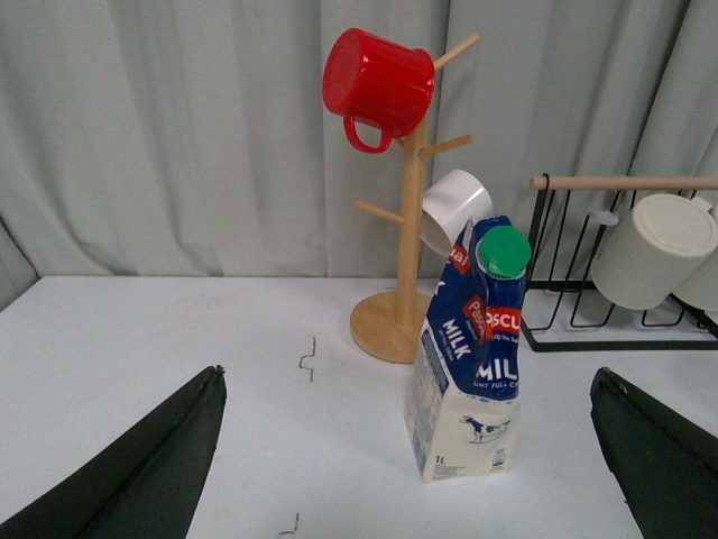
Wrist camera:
Input: Suppose the robot picks up the cup, then the green cap near x=505, y=249. Which way does its hand move between the picks, right or left?
Output: Right
Input: A tool is carried from the cup straight over to the green cap near x=505, y=249. Does it head right or left in the picture?
Output: Right
Input: Sweeping a ruler's edge bottom-to-top across the picture, which object does it meet first, the cup or the green cap near x=505, y=249?
Output: The green cap
Input: Which would need a smaller patch of clear table to be put down, the cup or the green cap near x=505, y=249?
Output: The green cap
Input: Is the statement that the green cap near x=505, y=249 outsizes the cup in real life untrue?
Output: Yes
